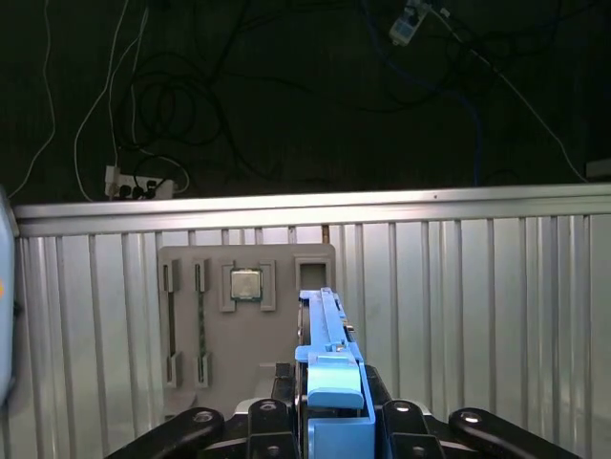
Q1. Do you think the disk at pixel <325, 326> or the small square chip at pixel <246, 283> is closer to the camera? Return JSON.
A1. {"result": "disk"}

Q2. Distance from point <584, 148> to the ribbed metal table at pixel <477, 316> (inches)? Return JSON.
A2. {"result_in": 47.3}

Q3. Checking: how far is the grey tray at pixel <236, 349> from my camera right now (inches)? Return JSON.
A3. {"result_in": 17.5}

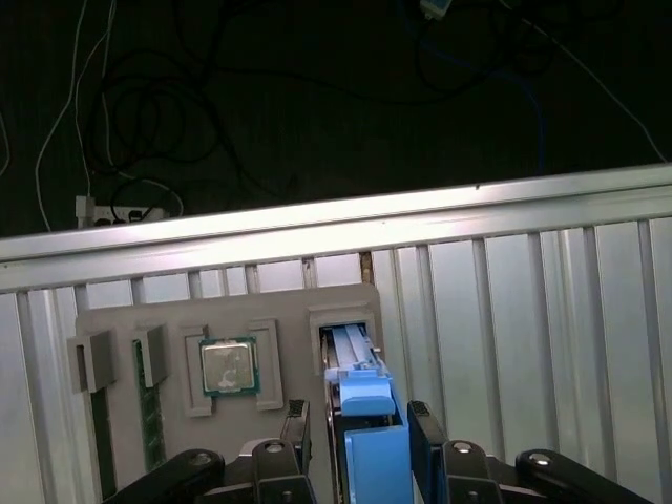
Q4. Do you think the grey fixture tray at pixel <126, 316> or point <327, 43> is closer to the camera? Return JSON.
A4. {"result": "grey fixture tray at pixel <126, 316>"}

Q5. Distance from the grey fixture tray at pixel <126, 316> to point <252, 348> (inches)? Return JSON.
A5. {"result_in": 3.5}

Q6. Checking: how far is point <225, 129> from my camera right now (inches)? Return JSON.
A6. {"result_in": 43.4}

